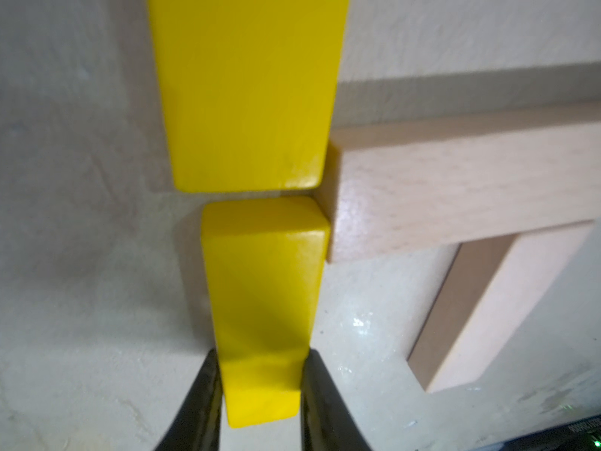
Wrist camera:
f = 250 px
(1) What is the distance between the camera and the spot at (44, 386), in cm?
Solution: The depth is 8.3 centimetres.
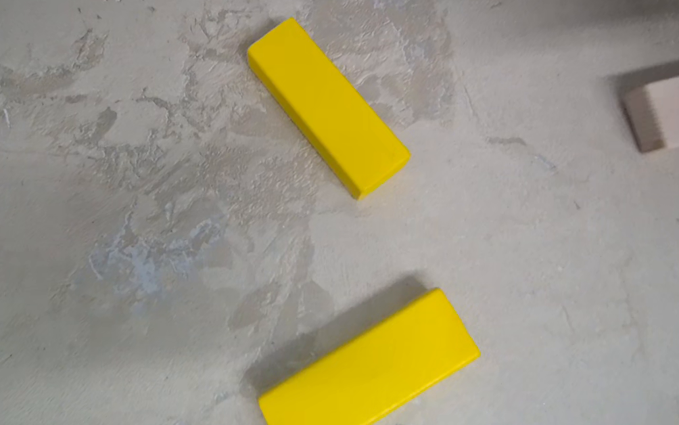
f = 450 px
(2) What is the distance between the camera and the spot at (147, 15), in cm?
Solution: The depth is 24.2 centimetres.
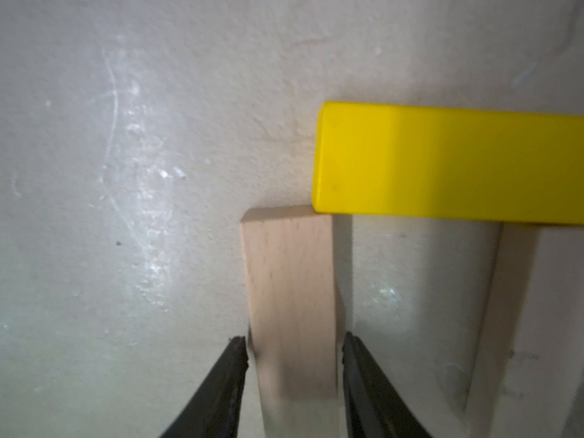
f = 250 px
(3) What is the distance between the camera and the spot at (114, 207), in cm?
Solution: The depth is 8.7 centimetres.
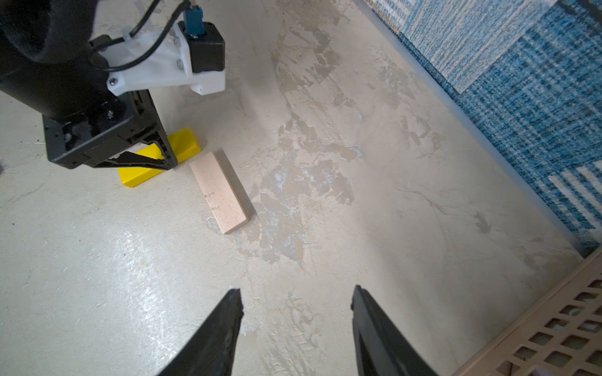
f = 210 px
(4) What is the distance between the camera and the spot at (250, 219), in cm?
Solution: The depth is 24.3 centimetres.
